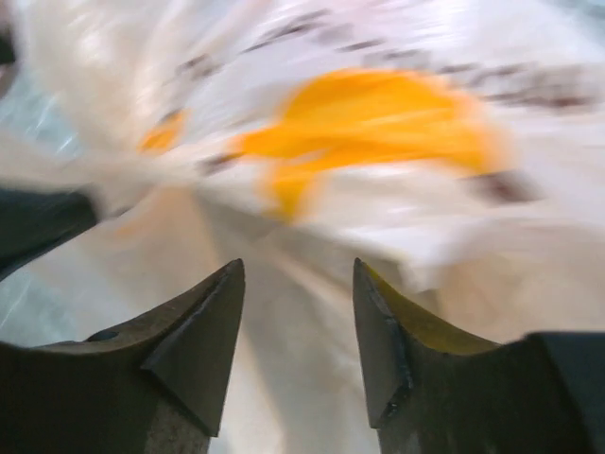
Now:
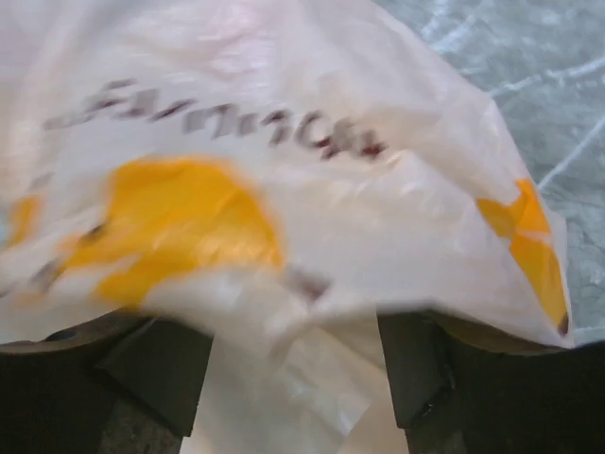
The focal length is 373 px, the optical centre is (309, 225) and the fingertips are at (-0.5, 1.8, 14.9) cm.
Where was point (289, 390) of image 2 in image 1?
[333, 362]
